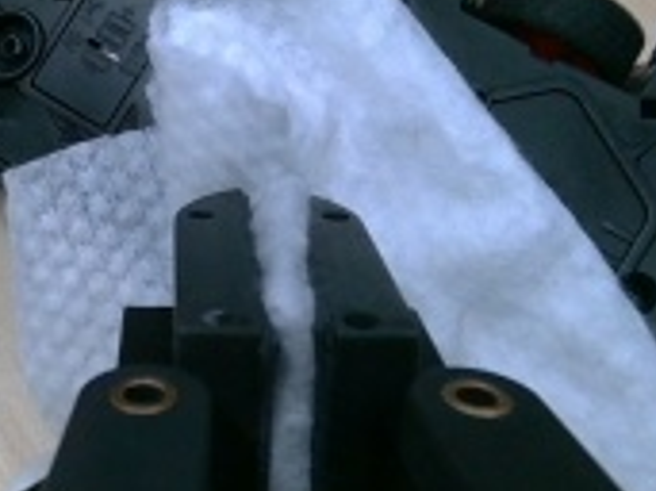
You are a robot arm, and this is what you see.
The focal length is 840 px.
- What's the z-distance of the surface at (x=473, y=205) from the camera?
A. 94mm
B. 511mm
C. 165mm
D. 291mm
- A
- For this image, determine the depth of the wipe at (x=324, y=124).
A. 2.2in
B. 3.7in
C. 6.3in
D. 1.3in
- B
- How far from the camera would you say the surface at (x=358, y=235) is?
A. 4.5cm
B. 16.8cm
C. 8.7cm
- C
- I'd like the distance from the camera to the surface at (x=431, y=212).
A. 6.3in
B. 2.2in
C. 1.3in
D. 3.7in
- D
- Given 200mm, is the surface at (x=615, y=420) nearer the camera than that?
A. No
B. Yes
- B
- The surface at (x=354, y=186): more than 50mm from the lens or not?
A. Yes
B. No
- A
